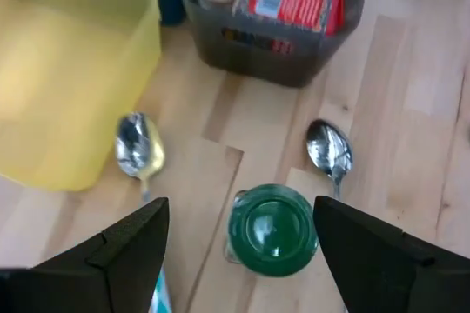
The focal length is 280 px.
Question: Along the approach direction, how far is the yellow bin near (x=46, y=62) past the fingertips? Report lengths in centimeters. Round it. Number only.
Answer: 21

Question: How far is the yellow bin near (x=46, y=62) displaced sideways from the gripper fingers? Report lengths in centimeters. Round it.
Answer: left: 19

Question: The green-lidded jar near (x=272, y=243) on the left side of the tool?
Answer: no

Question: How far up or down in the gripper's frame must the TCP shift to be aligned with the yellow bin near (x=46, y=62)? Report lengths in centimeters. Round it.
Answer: up: 5

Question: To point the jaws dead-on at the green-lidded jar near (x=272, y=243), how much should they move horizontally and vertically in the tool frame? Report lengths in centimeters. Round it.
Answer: right: 2, then down: 3

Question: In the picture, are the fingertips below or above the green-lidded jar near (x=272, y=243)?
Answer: above

